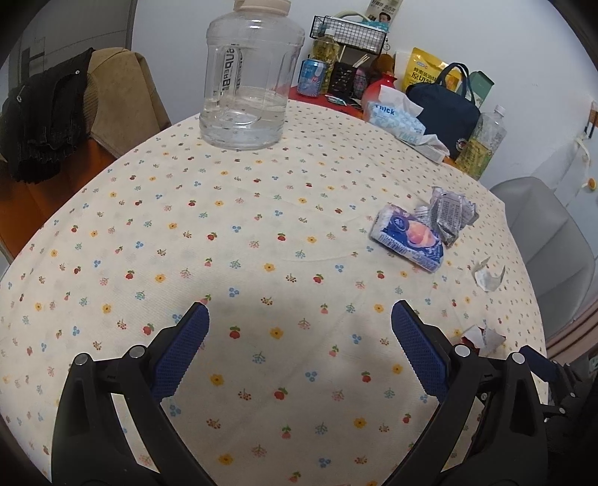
Is the spot at pixel (321, 416) further back in the scene than the spot at pixel (419, 282)? Answer: no
Work out how far the spot at pixel (419, 282) is from the spot at pixel (321, 416). In m, please. Reply in plain English. Answer: Somewhere around 0.146 m.
From the camera, how far is the spot at pixel (221, 348)? In m, please. Reply in plain English. Answer: About 0.120 m.
I need to know: is the spot at pixel (265, 270) nearer the camera than the spot at pixel (408, 197) is? Answer: yes
Is the spot at pixel (473, 129) more distant from the camera than 0.3 m? Answer: yes
Compute the depth of the spot at pixel (105, 199) in camera coordinates. In m, please. Reply in plain English. Answer: Looks like 0.167 m.
For the log: distance between the spot at pixel (105, 199) and the spot at pixel (473, 129)? In m, please. Reply in plain English. Answer: My estimate is 0.786 m.
